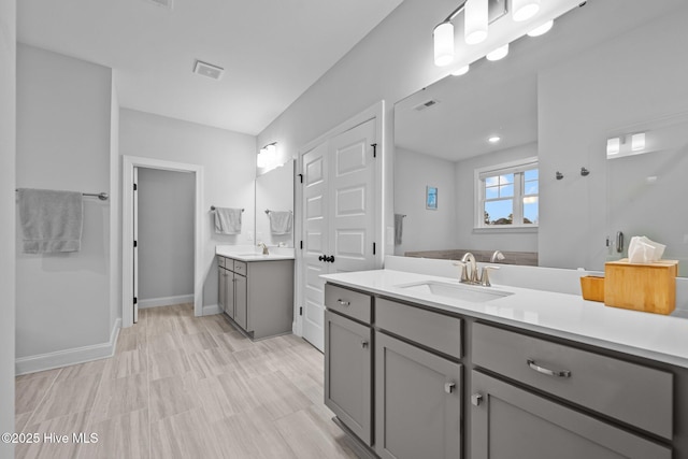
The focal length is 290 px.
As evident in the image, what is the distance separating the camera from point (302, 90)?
10.3 ft

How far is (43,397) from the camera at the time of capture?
1992mm

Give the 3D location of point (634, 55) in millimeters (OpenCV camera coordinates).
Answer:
(1028, -616, 1019)

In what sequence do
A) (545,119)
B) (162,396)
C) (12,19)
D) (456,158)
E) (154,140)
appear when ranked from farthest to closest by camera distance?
(154,140), (162,396), (456,158), (545,119), (12,19)

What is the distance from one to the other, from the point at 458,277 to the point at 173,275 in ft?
15.0

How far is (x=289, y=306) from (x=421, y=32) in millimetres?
2781

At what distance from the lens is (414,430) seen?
3.72 feet

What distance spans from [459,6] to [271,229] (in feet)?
9.94

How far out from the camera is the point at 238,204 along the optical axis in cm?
433

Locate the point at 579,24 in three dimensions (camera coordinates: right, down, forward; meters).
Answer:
(0.94, -0.82, 1.15)

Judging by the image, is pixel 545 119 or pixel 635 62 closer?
pixel 635 62

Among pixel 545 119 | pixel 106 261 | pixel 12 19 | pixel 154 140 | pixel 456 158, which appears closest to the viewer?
pixel 12 19

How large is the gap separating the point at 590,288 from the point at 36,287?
12.3ft

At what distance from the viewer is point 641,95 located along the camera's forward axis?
101 centimetres

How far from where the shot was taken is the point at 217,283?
4.14 metres

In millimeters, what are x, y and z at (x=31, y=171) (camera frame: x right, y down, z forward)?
(-2606, -484, 2404)

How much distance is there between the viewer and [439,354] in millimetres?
1048

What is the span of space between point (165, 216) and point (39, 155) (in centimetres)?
221

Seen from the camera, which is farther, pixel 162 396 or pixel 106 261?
pixel 106 261

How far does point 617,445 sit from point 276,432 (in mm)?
1550

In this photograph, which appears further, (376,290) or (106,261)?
(106,261)

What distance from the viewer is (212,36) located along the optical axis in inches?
90.6

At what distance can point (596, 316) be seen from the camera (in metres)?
0.85
